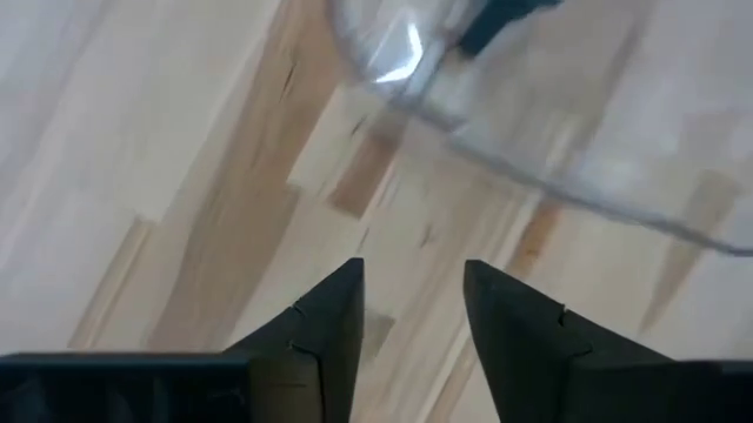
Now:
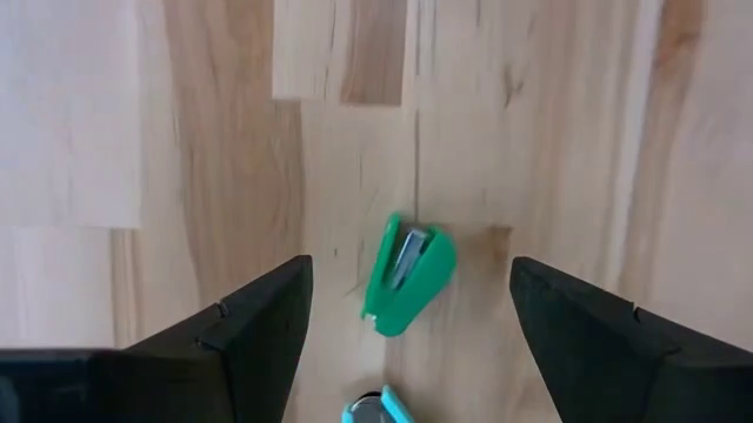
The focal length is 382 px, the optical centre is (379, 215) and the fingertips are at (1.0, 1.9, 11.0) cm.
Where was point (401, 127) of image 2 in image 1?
[356, 232]
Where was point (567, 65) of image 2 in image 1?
[465, 238]
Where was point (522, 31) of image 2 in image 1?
[447, 208]
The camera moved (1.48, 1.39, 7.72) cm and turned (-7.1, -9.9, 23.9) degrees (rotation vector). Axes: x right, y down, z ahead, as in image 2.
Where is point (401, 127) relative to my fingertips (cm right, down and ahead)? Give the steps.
Match in image 1: (356, 232)
Lens distortion: small
With the camera's turn undone = (356, 232) rotated by (7.1, 9.9, -23.9) degrees = (420, 180)
Parallax in y = 180 - 127 = 53 px
Pixels from centre = 180 - 215 = -35 px
Depth = (focal length * move down - pixels from centre * move ahead) / parallax = (382 * 1.39 - (-35) * 7.72) / 53 = (530.98 - (-270.2)) / 53 = 801.18 / 53 = 15.1 cm
Right of the camera = (x - centre x) * depth / focal length = (401 - 379) * 15.1 / 382 = 0.9 cm
Down from the camera = (y - centre y) * depth / focal length = (127 - 215) * 15.1 / 382 = -3.5 cm
From the fingertips = (right, down, depth) - fingertips = (0.9, -3.5, 15.1) - (1.0, 1.9, 11.0) = (-0.1, -5.4, 4.1) cm
Between the fingers? no
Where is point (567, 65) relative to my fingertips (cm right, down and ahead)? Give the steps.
Match in image 1: (465, 238)
Lens distortion: small
With the camera's turn undone = (465, 238) rotated by (7.1, 9.9, -23.9) degrees = (529, 138)
Parallax in y = 138 - 65 = 73 px
Pixels from centre = 138 - 215 = -77 px
Depth = (focal length * move down - pixels from centre * move ahead) / parallax = (382 * 1.39 - (-77) * 7.72) / 73 = (530.98 - (-594.44)) / 73 = 1125.42 / 73 = 15.4 cm
Right of the camera = (x - centre x) * depth / focal length = (567 - 379) * 15.4 / 382 = 7.6 cm
Down from the camera = (y - centre y) * depth / focal length = (65 - 215) * 15.4 / 382 = -6.0 cm
From the fingertips = (right, down, depth) - fingertips = (7.6, -6.0, 15.4) - (1.0, 1.9, 11.0) = (6.6, -7.9, 4.4) cm
Between the fingers? no
